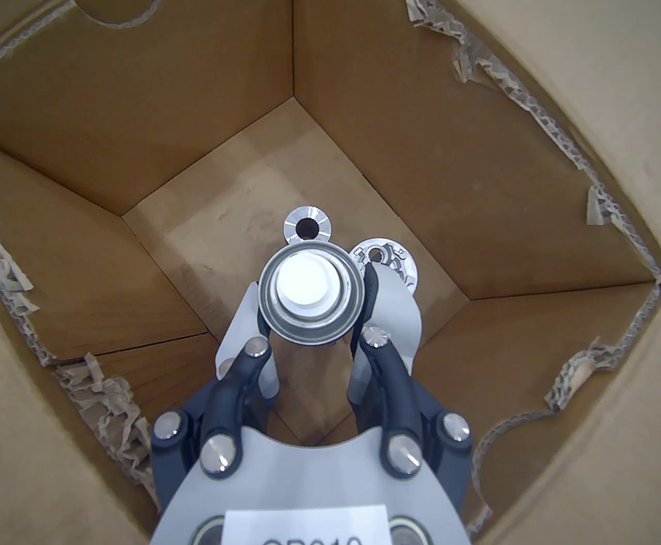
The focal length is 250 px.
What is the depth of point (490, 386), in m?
0.15
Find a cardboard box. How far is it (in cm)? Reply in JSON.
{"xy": [163, 135], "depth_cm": 18.6}
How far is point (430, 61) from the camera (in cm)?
12.9
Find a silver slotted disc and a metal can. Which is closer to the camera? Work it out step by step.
Silver slotted disc: at (386, 252), depth ≈ 23.7 cm
Metal can: at (311, 292), depth ≈ 9.1 cm
Comparison: 9.1 < 23.7
Closer: metal can
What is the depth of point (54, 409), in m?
0.07
